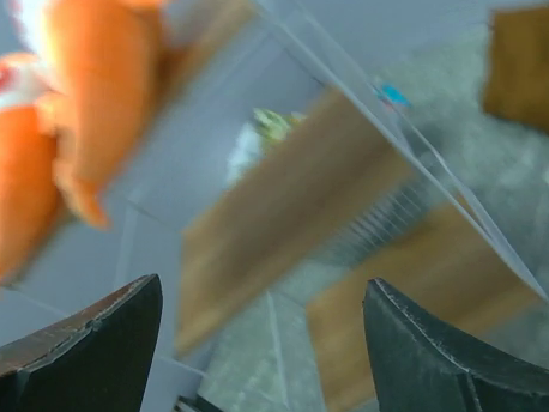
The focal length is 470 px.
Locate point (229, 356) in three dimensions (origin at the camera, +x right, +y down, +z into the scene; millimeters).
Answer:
(-78, 261, 806)

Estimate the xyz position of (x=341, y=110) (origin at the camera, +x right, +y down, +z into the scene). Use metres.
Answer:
(0.064, -0.091, 0.460)

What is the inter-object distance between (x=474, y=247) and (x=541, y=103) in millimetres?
186

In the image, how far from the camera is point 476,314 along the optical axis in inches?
20.00

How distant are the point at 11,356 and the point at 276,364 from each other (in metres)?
0.67

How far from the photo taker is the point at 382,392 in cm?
11.7

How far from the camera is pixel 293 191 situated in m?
0.45

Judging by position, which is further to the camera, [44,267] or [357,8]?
[357,8]

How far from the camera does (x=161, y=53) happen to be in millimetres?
295

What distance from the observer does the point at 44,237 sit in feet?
1.14

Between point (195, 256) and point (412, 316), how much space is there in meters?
0.45

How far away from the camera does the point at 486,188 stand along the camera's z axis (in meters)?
0.60

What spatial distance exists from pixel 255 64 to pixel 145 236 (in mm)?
409

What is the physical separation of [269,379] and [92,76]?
1.844 ft

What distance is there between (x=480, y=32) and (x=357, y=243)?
404 millimetres

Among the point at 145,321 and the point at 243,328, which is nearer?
the point at 145,321

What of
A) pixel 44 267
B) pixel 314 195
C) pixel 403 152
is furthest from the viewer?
pixel 314 195

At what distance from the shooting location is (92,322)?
0.10m

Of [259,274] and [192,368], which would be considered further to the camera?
[192,368]

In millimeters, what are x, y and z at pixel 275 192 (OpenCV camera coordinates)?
(0, -13, 477)

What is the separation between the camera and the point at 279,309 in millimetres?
771

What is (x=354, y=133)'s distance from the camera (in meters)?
0.42

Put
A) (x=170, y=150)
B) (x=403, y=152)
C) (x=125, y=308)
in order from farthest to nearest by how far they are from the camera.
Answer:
(x=170, y=150) > (x=403, y=152) > (x=125, y=308)
